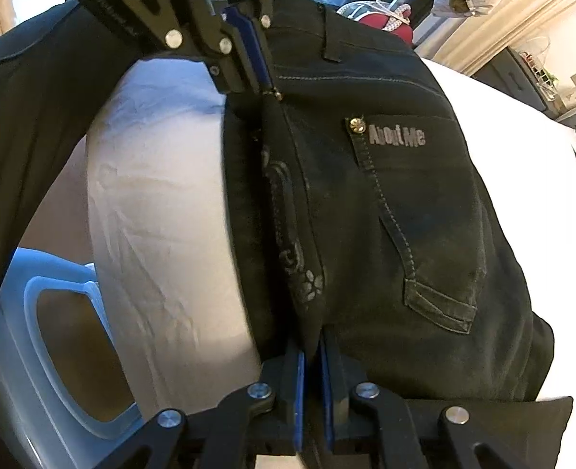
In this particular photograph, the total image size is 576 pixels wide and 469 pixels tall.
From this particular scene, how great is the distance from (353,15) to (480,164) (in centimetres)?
102.2

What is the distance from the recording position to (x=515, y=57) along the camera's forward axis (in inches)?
43.42

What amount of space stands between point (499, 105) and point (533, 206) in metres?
0.229

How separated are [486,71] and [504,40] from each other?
27.7 cm

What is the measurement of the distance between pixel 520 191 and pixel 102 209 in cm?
51.8

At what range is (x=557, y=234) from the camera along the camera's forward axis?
15.57 inches

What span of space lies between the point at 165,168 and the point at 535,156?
2.233 ft

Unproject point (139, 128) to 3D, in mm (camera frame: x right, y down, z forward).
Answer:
(-94, -67, 161)

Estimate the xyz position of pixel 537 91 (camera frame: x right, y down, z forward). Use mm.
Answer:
(1359, -848, 1059)

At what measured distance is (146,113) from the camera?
0.164m

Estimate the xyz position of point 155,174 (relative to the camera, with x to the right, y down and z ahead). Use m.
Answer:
(-0.075, -0.035, 0.154)

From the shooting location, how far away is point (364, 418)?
6.8 cm

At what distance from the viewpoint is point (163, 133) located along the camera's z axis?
6.33 inches

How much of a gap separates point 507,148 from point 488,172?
0.137 meters

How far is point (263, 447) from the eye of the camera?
0.221 feet

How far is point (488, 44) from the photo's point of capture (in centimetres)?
112.9

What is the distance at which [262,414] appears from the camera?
75mm

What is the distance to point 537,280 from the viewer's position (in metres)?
0.309
